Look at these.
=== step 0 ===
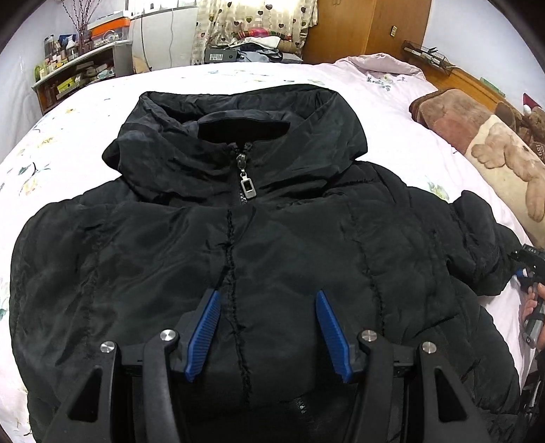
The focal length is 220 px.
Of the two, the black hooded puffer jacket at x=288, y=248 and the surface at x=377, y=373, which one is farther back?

I'd go with the black hooded puffer jacket at x=288, y=248.

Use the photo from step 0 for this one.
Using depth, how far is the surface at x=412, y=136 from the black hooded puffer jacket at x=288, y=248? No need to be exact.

54 centimeters or so.

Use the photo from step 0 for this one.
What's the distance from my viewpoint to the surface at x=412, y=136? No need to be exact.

45 centimeters or so.

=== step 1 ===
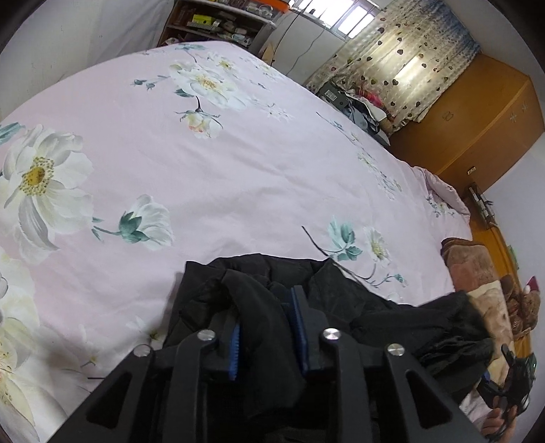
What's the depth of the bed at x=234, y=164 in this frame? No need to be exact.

About 32 centimeters from the camera.

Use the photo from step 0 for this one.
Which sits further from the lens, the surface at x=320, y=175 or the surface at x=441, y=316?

The surface at x=320, y=175, by depth.

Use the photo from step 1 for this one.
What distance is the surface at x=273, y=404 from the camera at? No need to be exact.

Around 6 centimeters.

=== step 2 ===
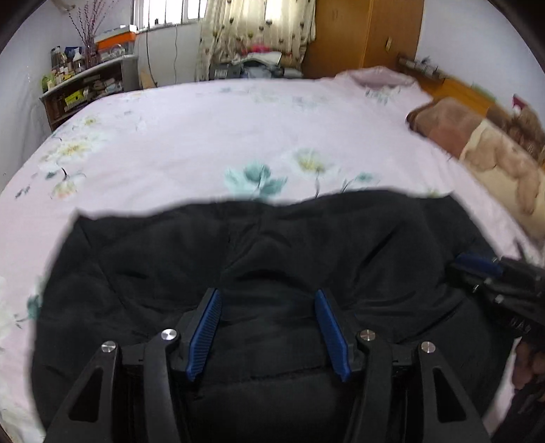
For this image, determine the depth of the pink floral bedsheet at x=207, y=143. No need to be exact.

Maybe 37 centimeters.

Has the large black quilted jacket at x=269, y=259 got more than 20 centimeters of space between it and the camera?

no

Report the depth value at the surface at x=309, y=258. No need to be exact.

The depth is 14 centimeters.

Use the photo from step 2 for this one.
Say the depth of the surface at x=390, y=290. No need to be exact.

Approximately 13 centimeters.

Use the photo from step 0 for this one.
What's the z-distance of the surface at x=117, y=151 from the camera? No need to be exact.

17 centimeters, roughly.

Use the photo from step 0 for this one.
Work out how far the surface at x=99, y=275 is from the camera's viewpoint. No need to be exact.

About 10 centimeters from the camera.

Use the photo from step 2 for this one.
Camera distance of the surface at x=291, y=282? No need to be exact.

Approximately 13 centimeters.

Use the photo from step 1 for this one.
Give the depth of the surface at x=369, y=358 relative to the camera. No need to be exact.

I'd estimate 6 centimeters.

